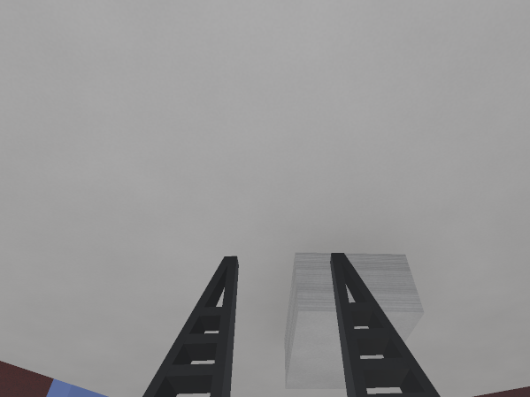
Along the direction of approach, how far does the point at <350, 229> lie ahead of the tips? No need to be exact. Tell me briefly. Around 19 mm to go.
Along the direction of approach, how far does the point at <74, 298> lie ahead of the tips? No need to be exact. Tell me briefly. Around 20 mm to go.
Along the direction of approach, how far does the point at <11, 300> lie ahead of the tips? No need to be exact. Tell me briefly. Around 20 mm to go.
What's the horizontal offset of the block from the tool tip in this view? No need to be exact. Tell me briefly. 14 mm right, roughly.
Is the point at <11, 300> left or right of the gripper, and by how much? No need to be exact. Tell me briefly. 137 mm left to line up with the point at <11, 300>.
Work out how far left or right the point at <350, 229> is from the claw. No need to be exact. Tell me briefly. Looks like 28 mm right.
